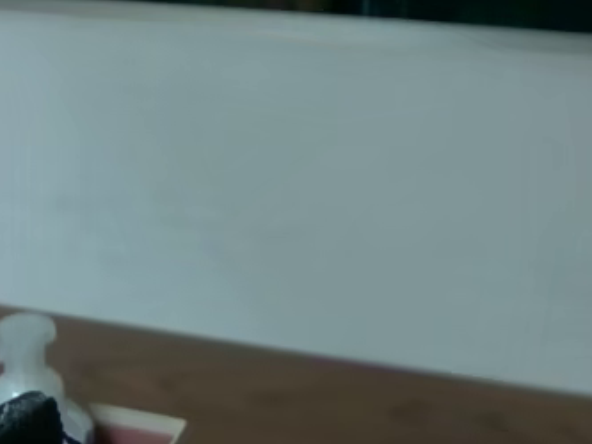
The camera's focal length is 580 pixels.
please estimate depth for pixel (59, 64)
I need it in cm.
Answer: About 64.1 cm.
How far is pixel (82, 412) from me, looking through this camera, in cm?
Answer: About 36.6 cm.
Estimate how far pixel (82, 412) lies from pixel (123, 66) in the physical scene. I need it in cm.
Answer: About 38.7 cm.
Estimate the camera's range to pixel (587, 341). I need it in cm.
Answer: About 58.8 cm.
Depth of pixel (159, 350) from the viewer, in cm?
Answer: About 65.8 cm.
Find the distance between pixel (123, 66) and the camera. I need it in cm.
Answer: About 62.5 cm.
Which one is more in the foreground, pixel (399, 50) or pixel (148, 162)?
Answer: Pixel (399, 50).
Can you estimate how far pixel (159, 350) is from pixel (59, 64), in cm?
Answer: About 33.1 cm.
